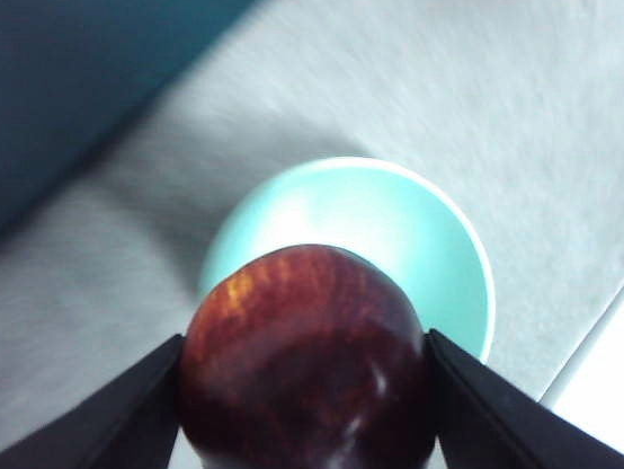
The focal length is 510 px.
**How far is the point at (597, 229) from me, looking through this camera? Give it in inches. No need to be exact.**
12 inches

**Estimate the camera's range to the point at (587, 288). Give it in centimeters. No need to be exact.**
29 centimeters

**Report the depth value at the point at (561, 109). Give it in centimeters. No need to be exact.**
30 centimeters

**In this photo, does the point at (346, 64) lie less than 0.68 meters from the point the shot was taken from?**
yes

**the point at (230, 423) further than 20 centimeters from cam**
no

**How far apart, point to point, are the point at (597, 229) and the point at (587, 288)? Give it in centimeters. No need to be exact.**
3 centimeters

